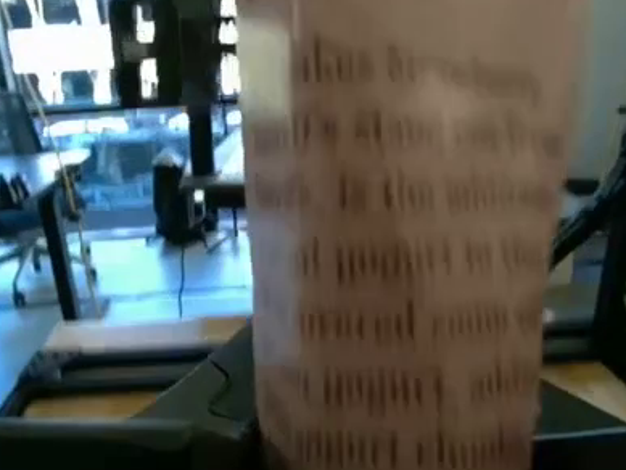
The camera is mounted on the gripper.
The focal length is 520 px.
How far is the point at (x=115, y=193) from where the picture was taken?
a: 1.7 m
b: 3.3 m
b

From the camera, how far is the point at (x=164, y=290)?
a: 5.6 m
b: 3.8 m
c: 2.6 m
c

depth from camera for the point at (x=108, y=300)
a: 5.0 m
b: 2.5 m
b

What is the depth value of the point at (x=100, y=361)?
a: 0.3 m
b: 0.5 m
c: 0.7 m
c

